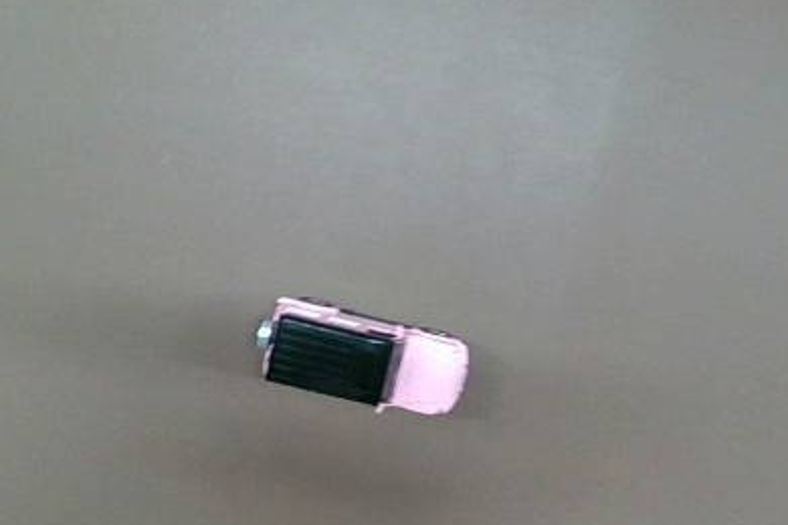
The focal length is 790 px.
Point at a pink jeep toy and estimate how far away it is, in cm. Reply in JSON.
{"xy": [324, 348], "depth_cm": 47.1}
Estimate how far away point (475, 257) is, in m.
0.507
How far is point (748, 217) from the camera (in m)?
0.503
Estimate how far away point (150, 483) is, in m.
0.530
